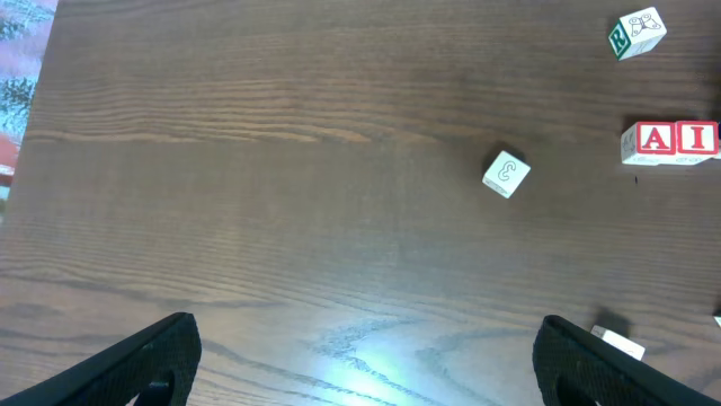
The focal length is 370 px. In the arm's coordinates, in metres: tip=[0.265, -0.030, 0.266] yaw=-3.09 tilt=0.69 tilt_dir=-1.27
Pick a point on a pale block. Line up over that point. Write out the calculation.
Pale block: pixel (649, 137)
Going straight down, the gripper lands at: (416, 294)
Offset right in the picture ≈ 0.205 m
Offset up in the picture ≈ 0.137 m
Picture right, in the arm's axes = (cos(yaw), sin(yaw)) = (cos(-3.09), sin(-3.09)) = (-0.999, -0.052)
Picture up, in the arm's axes = (-sin(yaw), cos(yaw)) = (0.052, -0.999)
Move = offset right × picture right + offset up × picture up = 0.205 × (-0.999, -0.052) + 0.137 × (0.052, -0.999) = (-0.198, -0.148) m
Target = tip + move = (0.265, -0.030) + (-0.198, -0.148) = (0.067, -0.178) m
Distance to move = √((-0.198)² + (-0.148)²) = 0.247 m
Lined up to begin with (within 0.02 m)? 0.247 ≥ 0.02, so no
